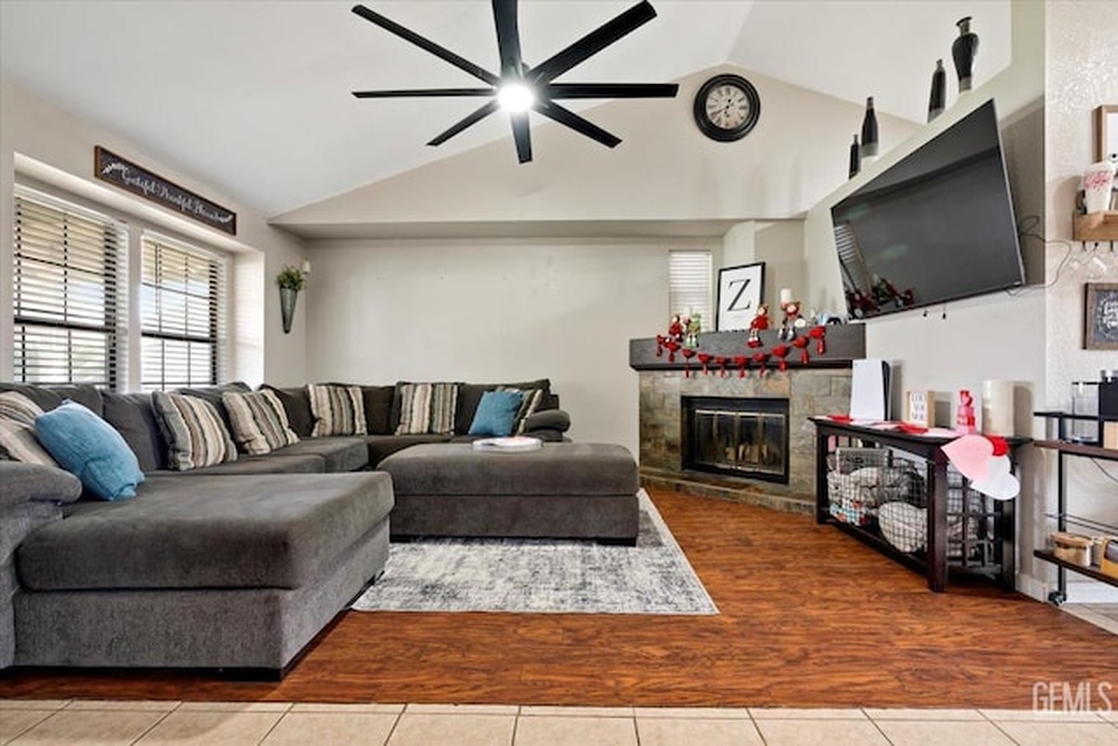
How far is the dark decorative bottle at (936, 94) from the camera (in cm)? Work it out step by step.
Edges: (941, 58), (934, 119)
Actual size ≈ 33.9 cm
Size in the image = √((941 - 934)² + (119 - 58)²) = 61 px
Focal length ≈ 530 px
Distance from the camera = focal length × actual size / size in the image = 530 × 33.9 / 61 = 294.5 cm
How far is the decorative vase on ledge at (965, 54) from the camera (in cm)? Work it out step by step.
Edges: (971, 17), (958, 92)
Actual size ≈ 38.5 cm
Size in the image = √((971 - 958)² + (92 - 17)²) = 76 px
Distance from the camera = focal length × actual size / size in the image = 530 × 38.5 / 76 = 268.5 cm
